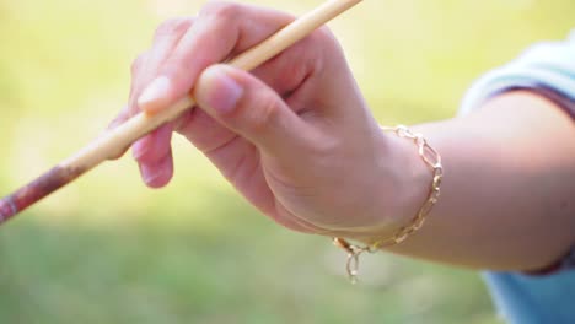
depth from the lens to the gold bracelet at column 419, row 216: 76.2 centimetres
